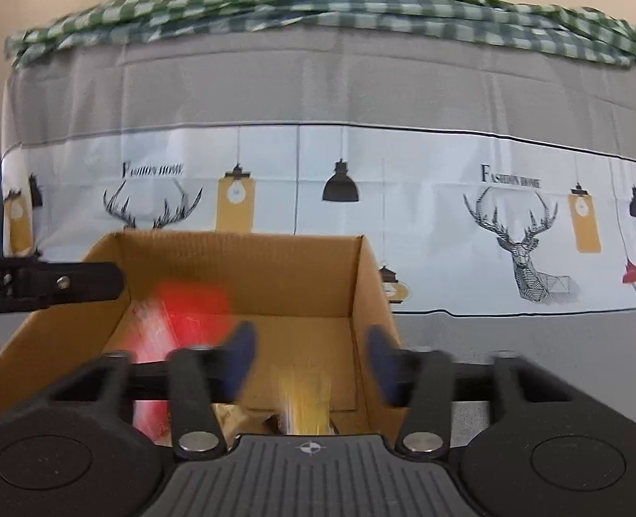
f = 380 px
As far as I can tell, the surface at x=307, y=307 is 16.9 inches from the camera.
The surface at x=549, y=224 appears at a camera distance of 22.6 inches.
Of the surface at x=80, y=454 and the surface at x=549, y=180, the camera is closer to the surface at x=80, y=454.
The surface at x=537, y=394 appears at a camera distance of 2.9 inches.
